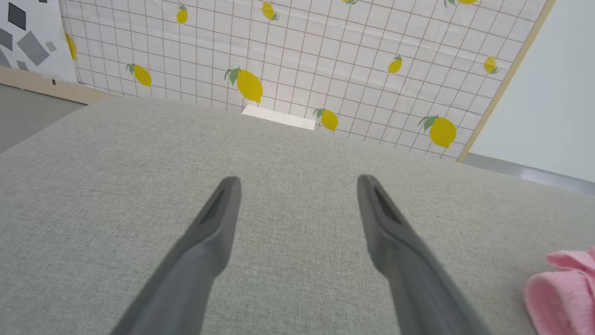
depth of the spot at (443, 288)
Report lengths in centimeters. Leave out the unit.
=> 6.5
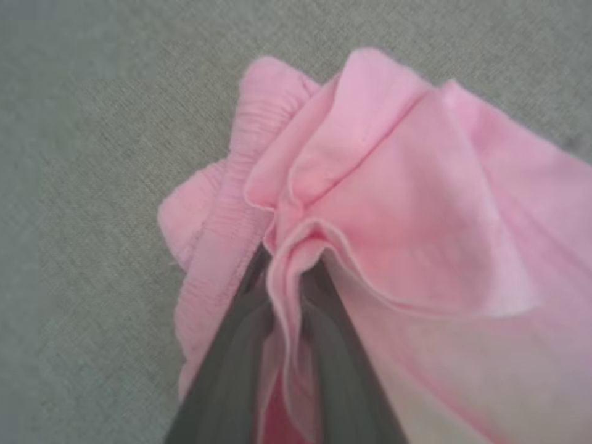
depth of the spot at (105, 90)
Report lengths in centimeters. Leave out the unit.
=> 12.3
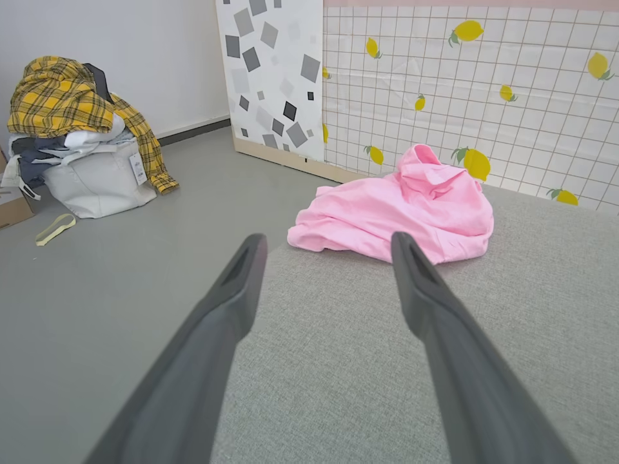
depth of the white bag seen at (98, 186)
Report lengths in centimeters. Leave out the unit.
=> 106.2
